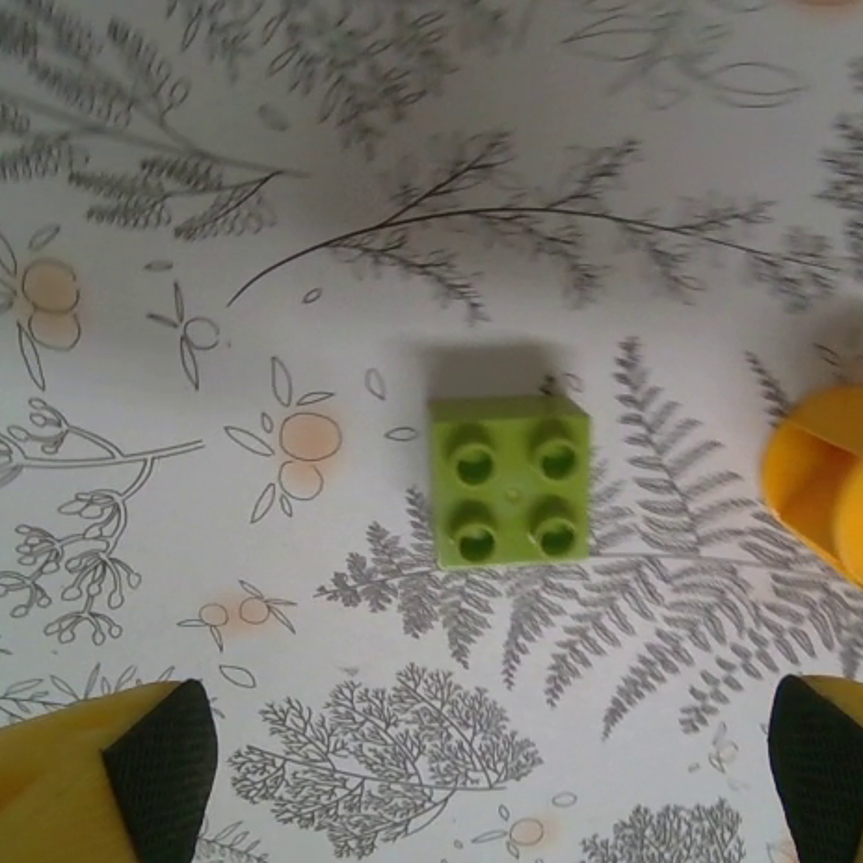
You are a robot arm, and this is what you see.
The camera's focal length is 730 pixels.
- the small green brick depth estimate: 14 centimeters
